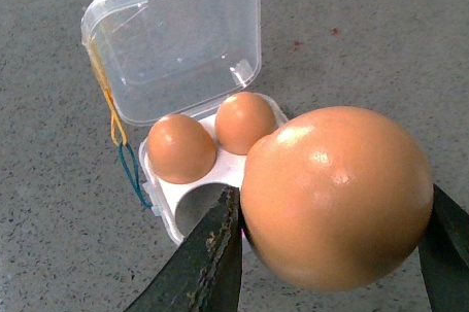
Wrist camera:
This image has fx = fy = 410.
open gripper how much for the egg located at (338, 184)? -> 4.1 cm
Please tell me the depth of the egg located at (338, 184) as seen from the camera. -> 8.0 cm
